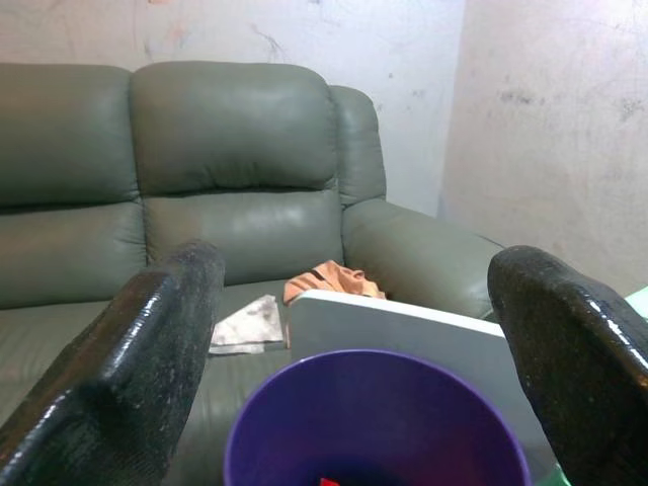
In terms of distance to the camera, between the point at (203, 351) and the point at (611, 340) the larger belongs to the point at (203, 351).
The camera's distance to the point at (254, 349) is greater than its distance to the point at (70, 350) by 0.78 metres.
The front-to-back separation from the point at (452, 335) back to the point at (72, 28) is 0.66 metres.
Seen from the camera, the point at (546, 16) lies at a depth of 1.11 metres.
